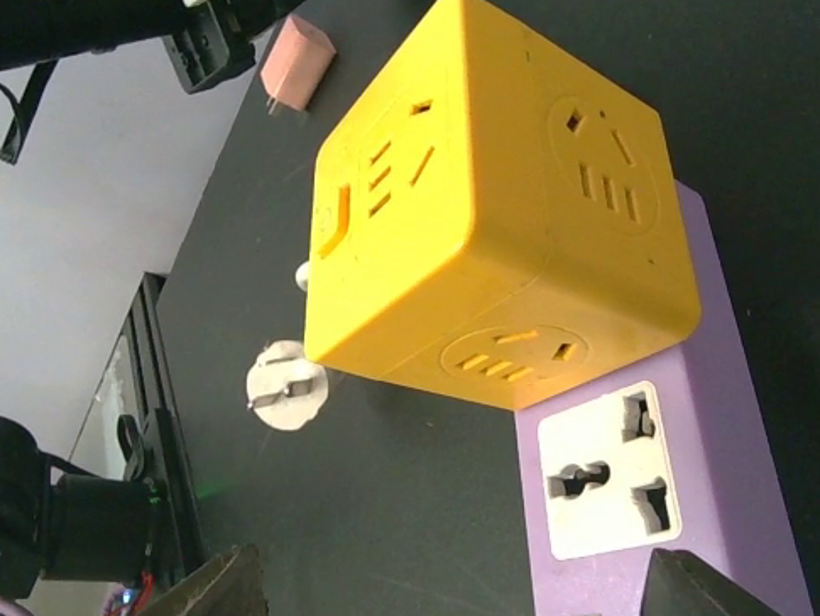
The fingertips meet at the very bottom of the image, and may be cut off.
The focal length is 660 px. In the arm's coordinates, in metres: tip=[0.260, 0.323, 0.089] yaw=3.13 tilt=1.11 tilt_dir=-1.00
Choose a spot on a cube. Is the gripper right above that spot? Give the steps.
Cube: pixel (486, 202)
Where the gripper would land: (736, 600)
Gap right in the image: about 0.016 m, ignoring height (the point only appears left of the landing spot because of the viewpoint)
Gap up in the image: about 0.055 m
Image right, in the arm's axes = (cos(yaw), sin(yaw)) = (cos(3.13), sin(3.13)) = (-1.000, 0.012)
Image up, in the arm's axes = (-sin(yaw), cos(yaw)) = (-0.012, -1.000)
Move = gap right * image right + gap up * image up = 0.016 * (-1.000, 0.012) + 0.055 * (-0.012, -1.000) = (-0.017, -0.055) m
Goal = tip + move = (0.260, 0.323) + (-0.017, -0.055) = (0.243, 0.268) m
Length of the move = sqrt((-0.017)^2 + (-0.055)^2) = 0.058 m
Lined up (within 0.02 m)? 0.058 >= 0.02, so no
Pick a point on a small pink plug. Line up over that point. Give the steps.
Small pink plug: pixel (303, 63)
Where the gripper would land: (736, 600)
Gap right in the image: about -0.204 m
Gap up in the image: about 0.309 m
Image right, in the arm's axes = (cos(yaw), sin(yaw)) = (cos(3.13), sin(3.13)) = (-1.000, 0.012)
Image up, in the arm's axes = (-sin(yaw), cos(yaw)) = (-0.012, -1.000)
Move = gap right * image right + gap up * image up = -0.204 * (-1.000, 0.012) + 0.309 * (-0.012, -1.000) = (0.200, -0.311) m
Goal = tip + move = (0.260, 0.323) + (0.200, -0.311) = (0.460, 0.012) m
Length of the move = sqrt(0.200^2 + (-0.311)^2) = 0.370 m
Lined up to begin with (within 0.02 m)? 0.370 >= 0.02, so no
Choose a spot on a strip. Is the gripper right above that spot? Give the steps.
Strip: pixel (697, 508)
Where the gripper would land: (736, 600)
Gap right in the image: about 0.011 m, ignoring height (the point only appears left of the landing spot because of the viewpoint)
Gap up in the image: about 0.016 m
Image right, in the arm's axes = (cos(yaw), sin(yaw)) = (cos(3.13), sin(3.13)) = (-1.000, 0.012)
Image up, in the arm's axes = (-sin(yaw), cos(yaw)) = (-0.012, -1.000)
Move = gap right * image right + gap up * image up = 0.011 * (-1.000, 0.012) + 0.016 * (-0.012, -1.000) = (-0.011, -0.016) m
Goal = tip + move = (0.260, 0.323) + (-0.011, -0.016) = (0.249, 0.307) m
Length of the move = sqrt((-0.011)^2 + (-0.016)^2) = 0.019 m
Lined up (within 0.02 m)? 0.019 < 0.02, so yes
